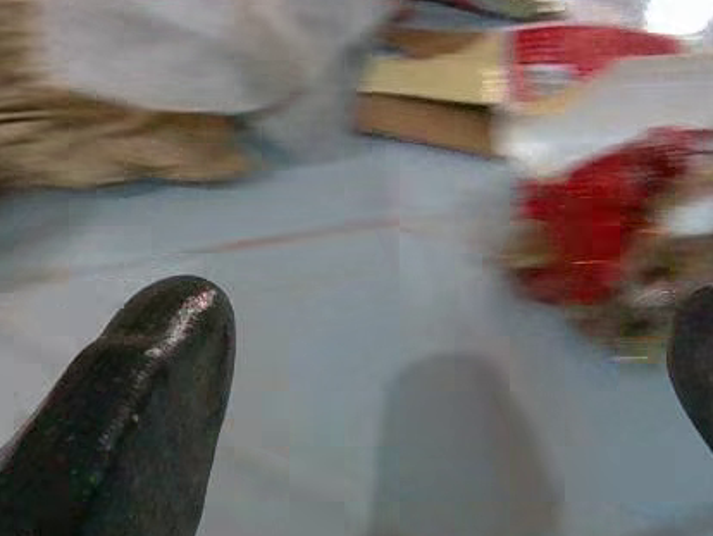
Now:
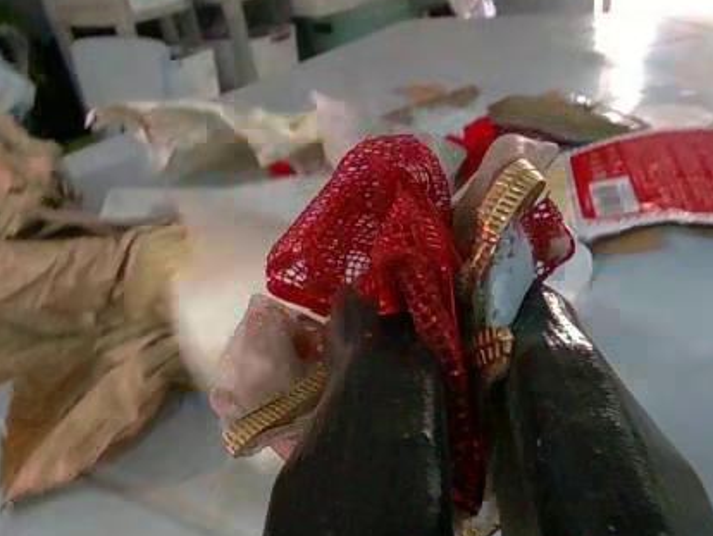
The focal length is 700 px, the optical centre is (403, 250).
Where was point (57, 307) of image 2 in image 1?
out of view
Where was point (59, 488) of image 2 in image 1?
out of view
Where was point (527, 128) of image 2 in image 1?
out of view
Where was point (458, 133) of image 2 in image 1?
out of view
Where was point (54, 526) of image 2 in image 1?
out of view
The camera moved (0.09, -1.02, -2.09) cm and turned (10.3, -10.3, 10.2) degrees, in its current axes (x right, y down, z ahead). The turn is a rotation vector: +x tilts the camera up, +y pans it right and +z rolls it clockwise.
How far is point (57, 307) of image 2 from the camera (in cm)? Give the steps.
Same point in image 1: out of view, so can't triangulate
Depth by eye ≈ 25.0 cm
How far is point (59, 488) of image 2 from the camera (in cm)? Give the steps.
Same point in image 1: out of view, so can't triangulate
Depth by eye ≈ 20.1 cm
